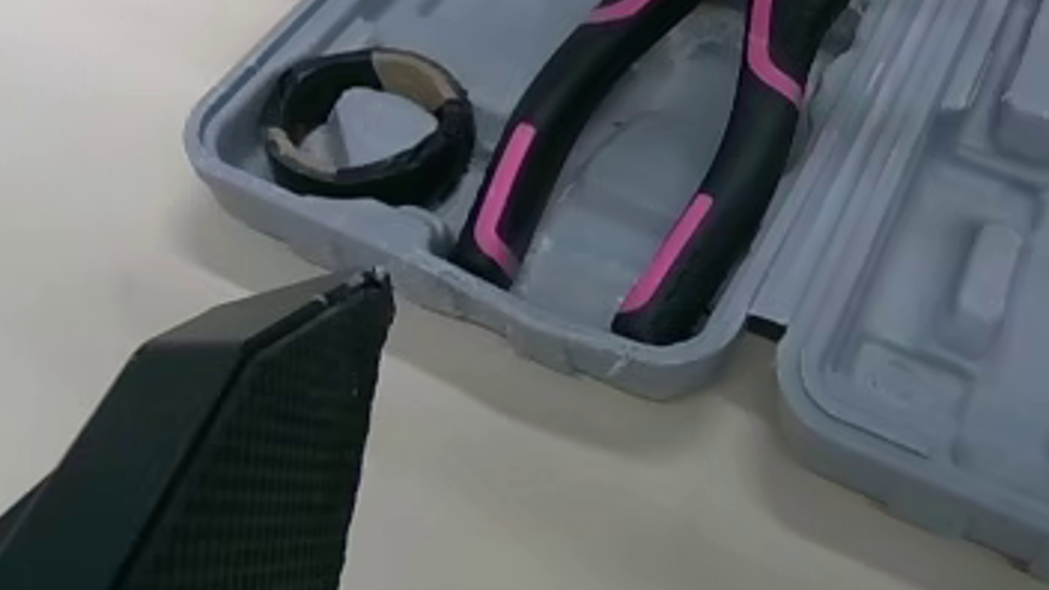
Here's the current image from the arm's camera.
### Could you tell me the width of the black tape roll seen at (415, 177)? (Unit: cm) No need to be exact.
About 4 cm.

